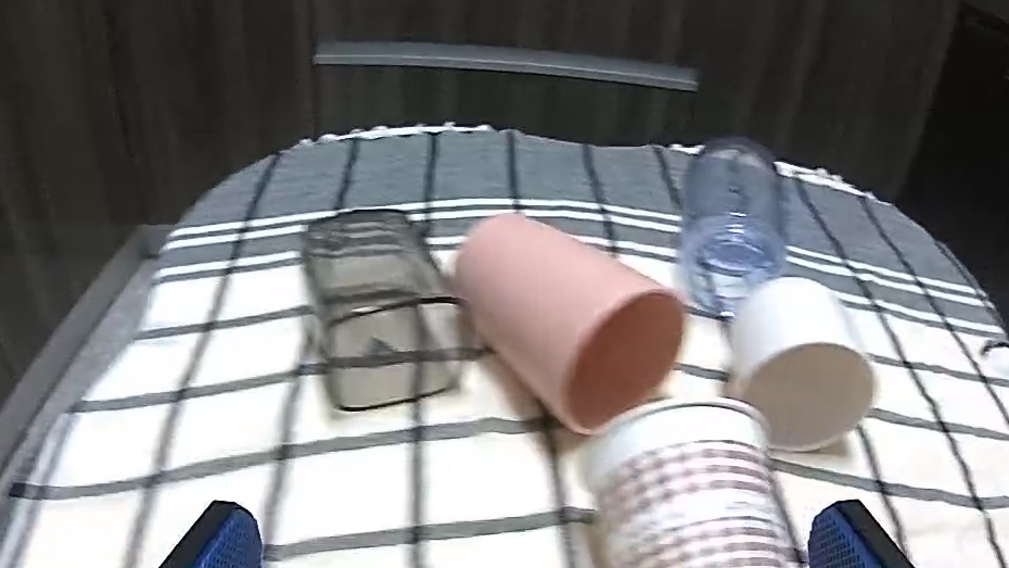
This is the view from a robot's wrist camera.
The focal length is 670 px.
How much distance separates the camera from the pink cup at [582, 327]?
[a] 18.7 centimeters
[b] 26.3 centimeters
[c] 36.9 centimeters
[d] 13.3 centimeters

b

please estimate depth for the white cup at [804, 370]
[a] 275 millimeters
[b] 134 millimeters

a

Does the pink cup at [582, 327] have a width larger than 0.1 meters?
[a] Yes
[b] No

b

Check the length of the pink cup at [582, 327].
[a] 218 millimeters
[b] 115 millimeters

b

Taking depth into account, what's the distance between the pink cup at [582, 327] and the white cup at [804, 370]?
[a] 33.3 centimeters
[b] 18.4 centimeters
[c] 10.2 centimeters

c

